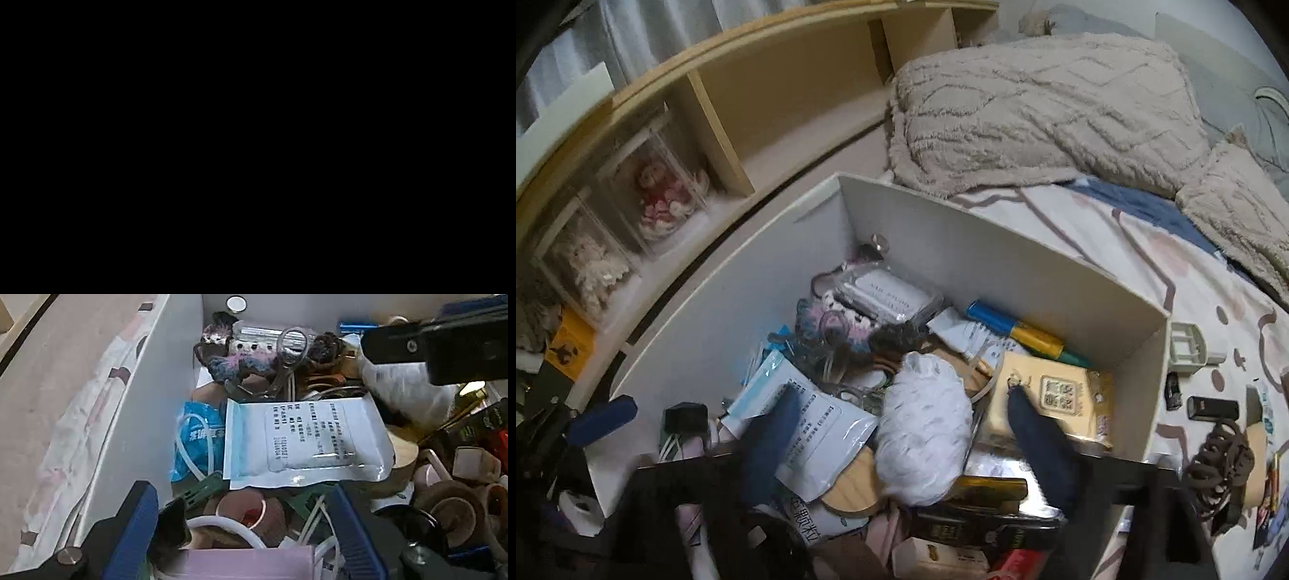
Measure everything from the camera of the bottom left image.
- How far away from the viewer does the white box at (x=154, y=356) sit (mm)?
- I'd say 187mm.
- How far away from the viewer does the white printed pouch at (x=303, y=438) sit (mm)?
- I'd say 195mm.
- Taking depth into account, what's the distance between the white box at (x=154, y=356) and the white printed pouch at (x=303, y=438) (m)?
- Looks like 0.095m.
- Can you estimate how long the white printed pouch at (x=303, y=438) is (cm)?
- It comes to about 9.7cm.
